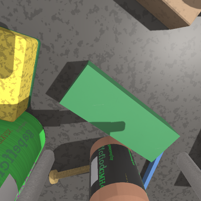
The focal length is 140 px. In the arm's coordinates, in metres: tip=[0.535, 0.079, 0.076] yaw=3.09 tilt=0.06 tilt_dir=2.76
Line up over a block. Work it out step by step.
Block: pixel (118, 113)
Where the gripper would land: (109, 122)
Error right in the picture: about 0.008 m
Error up in the picture: about 0.008 m
Picture right, in the arm's axes = (cos(yaw), sin(yaw)) = (cos(3.09), sin(3.09)) = (-0.999, 0.052)
Picture up, in the arm's axes = (-sin(yaw), cos(yaw)) = (-0.052, -0.999)
Move = error right * picture right + error up * picture up = 0.008 * (-0.999, 0.052) + 0.008 * (-0.052, -0.999) = (-0.008, -0.008) m
Target = tip + move = (0.535, 0.079) + (-0.008, -0.008) = (0.527, 0.071) m
Distance to move = sqrt((-0.008)^2 + (-0.008)^2) = 0.011 m
Already lined up (within 0.02 m)? 0.011 < 0.02, so yes
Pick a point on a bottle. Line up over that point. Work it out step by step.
Bottle: pixel (114, 173)
Where the gripper would land: (109, 122)
Error right in the picture: about 0.004 m
Error up in the picture: about -0.037 m
Picture right, in the arm's axes = (cos(yaw), sin(yaw)) = (cos(3.09), sin(3.09)) = (-0.999, 0.052)
Picture up, in the arm's axes = (-sin(yaw), cos(yaw)) = (-0.052, -0.999)
Move = error right * picture right + error up * picture up = 0.004 * (-0.999, 0.052) + (-0.037) * (-0.052, -0.999) = (-0.002, 0.037) m
Target = tip + move = (0.535, 0.079) + (-0.002, 0.037) = (0.533, 0.116) m
Distance to move = sqrt((-0.002)^2 + 0.037^2) = 0.037 m
Already lined up (within 0.02 m)? 0.037 >= 0.02, so no
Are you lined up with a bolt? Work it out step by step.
Bolt: pixel (66, 173)
Where the gripper would land: (109, 122)
Error right in the picture: about -0.046 m
Error up in the picture: about -0.082 m
Picture right, in the arm's axes = (cos(yaw), sin(yaw)) = (cos(3.09), sin(3.09)) = (-0.999, 0.052)
Picture up, in the arm's axes = (-sin(yaw), cos(yaw)) = (-0.052, -0.999)
Move = error right * picture right + error up * picture up = -0.046 * (-0.999, 0.052) + (-0.082) * (-0.052, -0.999) = (0.050, 0.080) m
Target = tip + move = (0.535, 0.079) + (0.050, 0.080) = (0.585, 0.159) m
Distance to move = sqrt(0.050^2 + 0.080^2) = 0.094 m
Lined up (within 0.02 m)? 0.094 >= 0.02, so no
